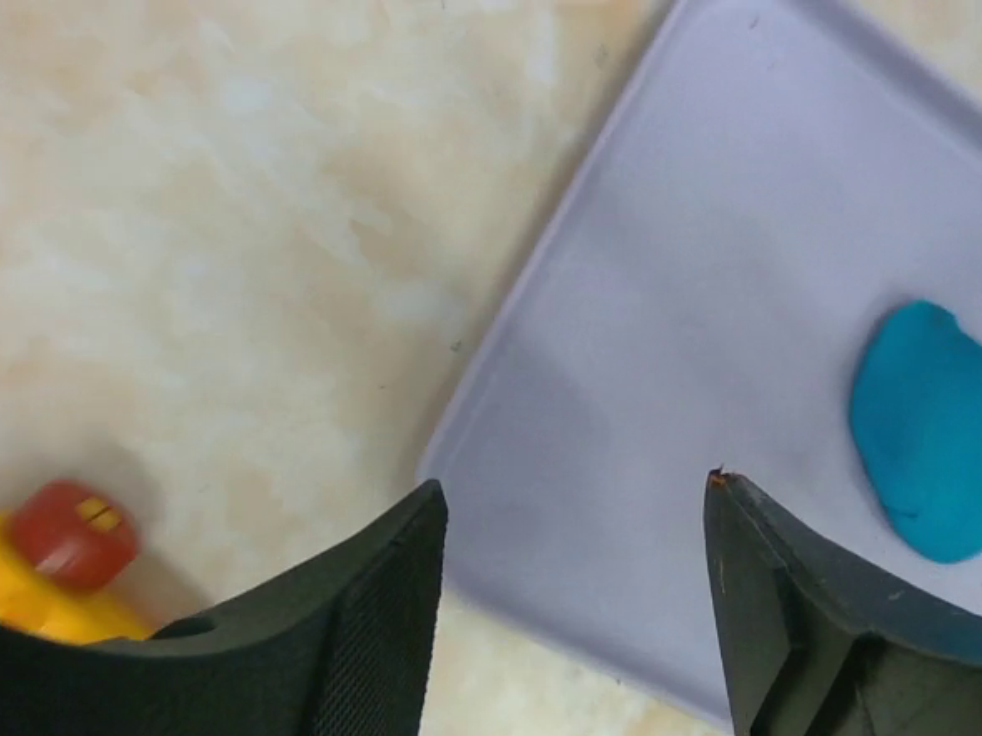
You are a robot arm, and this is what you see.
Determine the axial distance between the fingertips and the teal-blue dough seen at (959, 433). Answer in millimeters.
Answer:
The teal-blue dough seen at (959, 433) lies ahead of the gripper tips, along the gripper axis, by 67 millimeters.
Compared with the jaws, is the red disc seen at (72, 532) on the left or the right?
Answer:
In this image, the red disc seen at (72, 532) sits on the gripper's left.
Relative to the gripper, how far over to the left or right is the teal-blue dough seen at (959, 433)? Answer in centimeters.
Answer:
Lining my fingers up with the teal-blue dough seen at (959, 433) takes a sideways move of 12.7 centimeters to the right.
